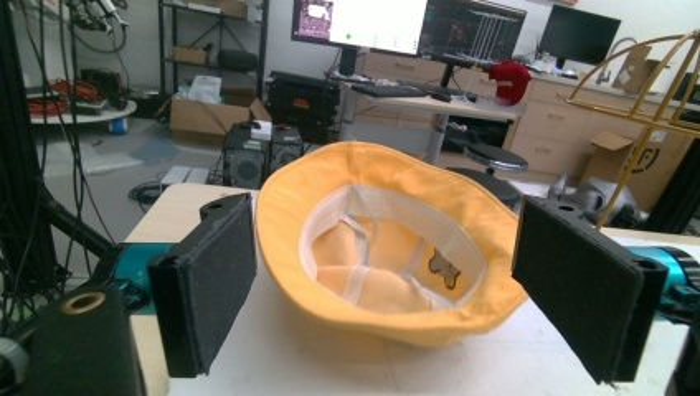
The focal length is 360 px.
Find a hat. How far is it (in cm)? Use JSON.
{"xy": [509, 71], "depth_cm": 164.4}
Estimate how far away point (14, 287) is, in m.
0.92
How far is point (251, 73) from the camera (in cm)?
280.6
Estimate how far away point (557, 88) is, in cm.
272.6
